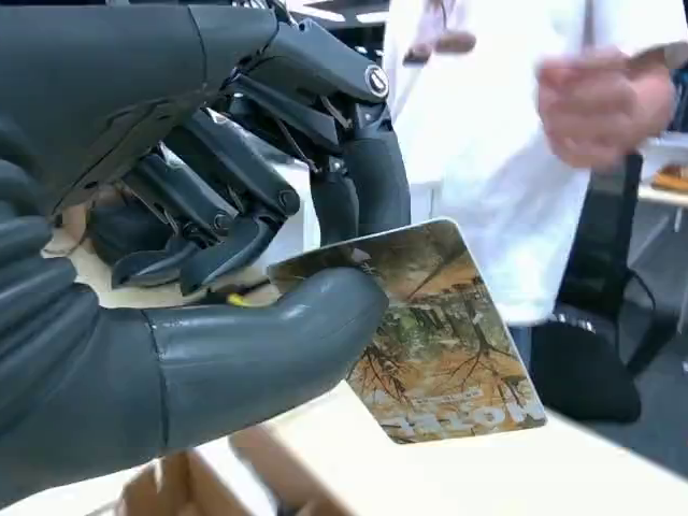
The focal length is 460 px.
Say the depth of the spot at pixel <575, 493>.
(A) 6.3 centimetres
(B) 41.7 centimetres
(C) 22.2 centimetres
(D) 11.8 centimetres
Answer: B
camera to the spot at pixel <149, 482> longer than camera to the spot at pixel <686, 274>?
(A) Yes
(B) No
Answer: B
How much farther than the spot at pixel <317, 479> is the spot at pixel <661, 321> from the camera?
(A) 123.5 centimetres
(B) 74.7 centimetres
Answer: B
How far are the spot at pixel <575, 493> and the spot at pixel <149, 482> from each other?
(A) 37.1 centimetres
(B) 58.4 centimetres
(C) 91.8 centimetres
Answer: A
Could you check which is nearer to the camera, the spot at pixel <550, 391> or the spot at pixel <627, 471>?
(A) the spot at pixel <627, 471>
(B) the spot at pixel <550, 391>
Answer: A
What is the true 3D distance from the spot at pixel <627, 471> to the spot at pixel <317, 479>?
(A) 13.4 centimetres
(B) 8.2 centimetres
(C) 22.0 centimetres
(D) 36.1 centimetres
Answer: D
